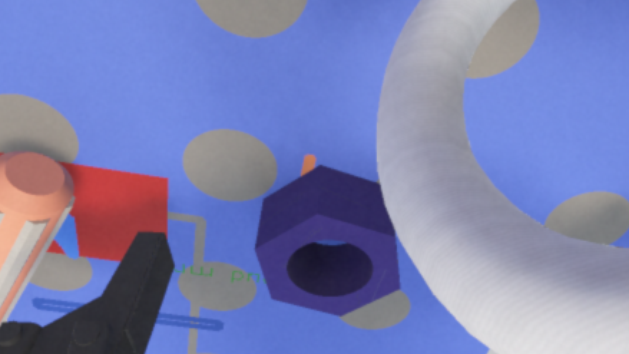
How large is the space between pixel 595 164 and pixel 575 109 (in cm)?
1.8

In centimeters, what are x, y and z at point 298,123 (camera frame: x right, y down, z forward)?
(-0.4, -1.2, 12.6)

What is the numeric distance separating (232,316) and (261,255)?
0.052 meters

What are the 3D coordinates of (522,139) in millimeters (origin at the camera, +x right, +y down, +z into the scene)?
(48, -9, 126)

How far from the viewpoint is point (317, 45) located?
4.42 inches

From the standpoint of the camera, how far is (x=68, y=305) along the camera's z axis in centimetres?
17.4

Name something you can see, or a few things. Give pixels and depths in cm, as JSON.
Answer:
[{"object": "nut", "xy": [321, 265], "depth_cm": 14.6}]

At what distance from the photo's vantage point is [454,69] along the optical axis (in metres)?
0.064

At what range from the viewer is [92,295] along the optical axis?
0.170 m

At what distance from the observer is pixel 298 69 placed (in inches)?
4.58

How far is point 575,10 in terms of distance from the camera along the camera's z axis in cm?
10.5

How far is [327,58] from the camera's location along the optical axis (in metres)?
0.114

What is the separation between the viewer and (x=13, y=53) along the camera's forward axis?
0.117 meters
